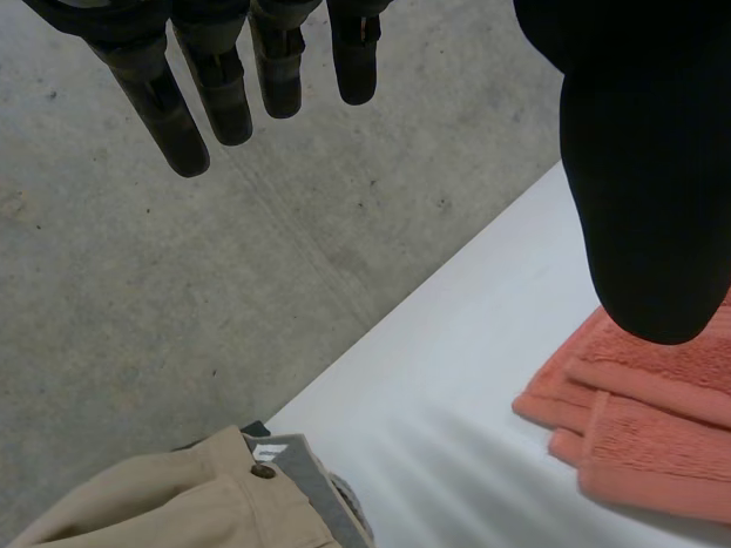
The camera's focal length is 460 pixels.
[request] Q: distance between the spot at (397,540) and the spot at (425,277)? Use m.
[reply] Close to 0.467 m.
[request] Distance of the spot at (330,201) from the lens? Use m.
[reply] That's 0.668 m.
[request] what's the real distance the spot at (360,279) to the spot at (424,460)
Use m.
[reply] Around 0.375 m.
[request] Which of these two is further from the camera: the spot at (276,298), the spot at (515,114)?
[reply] The spot at (515,114) lies farther out.
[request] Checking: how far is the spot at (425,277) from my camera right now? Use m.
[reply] Its depth is about 0.716 m.
